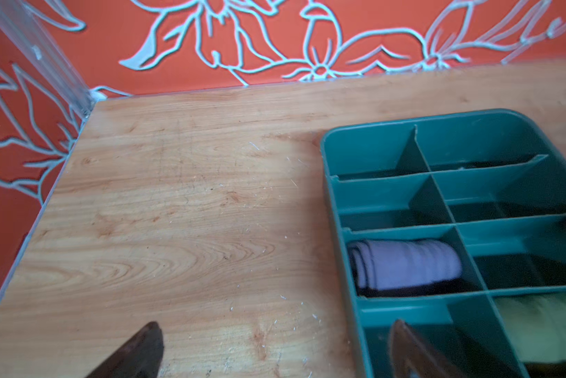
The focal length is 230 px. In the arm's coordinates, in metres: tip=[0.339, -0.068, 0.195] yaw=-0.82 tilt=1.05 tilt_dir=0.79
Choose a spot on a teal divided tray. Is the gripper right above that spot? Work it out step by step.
Teal divided tray: pixel (467, 179)
Spot straight below the gripper: (280, 353)
Gap right in the image: about 0.231 m
Gap up in the image: about 0.164 m
Image right, in the arm's axes = (cos(yaw), sin(yaw)) = (cos(-0.82), sin(-0.82)) = (0.682, -0.731)
Image up, in the arm's axes = (-sin(yaw), cos(yaw)) = (0.731, 0.682)
Move = gap right * image right + gap up * image up = 0.231 * (0.682, -0.731) + 0.164 * (0.731, 0.682) = (0.277, -0.057) m
Goal = tip + move = (0.339, -0.068) + (0.277, -0.057) = (0.616, -0.125) m
Length of the move = sqrt(0.277^2 + (-0.057)^2) = 0.283 m
Lined up (within 0.02 m)? 0.283 >= 0.02, so no
